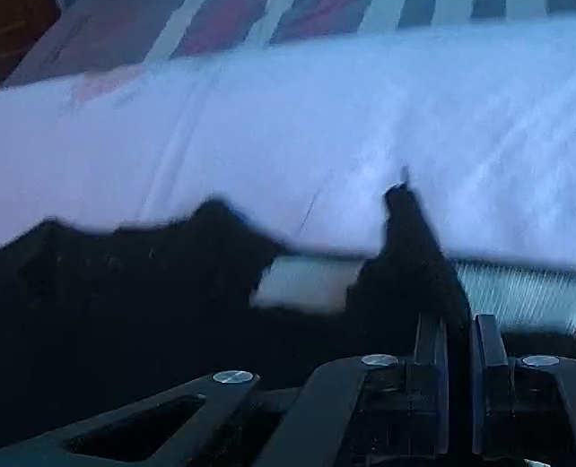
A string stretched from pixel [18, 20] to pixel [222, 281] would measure 225.4 centimetres.
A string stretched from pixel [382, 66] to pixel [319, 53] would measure 4.4 centimetres.
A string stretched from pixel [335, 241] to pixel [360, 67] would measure 12.1 centimetres.
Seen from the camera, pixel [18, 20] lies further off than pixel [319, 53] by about 179.1 centimetres.
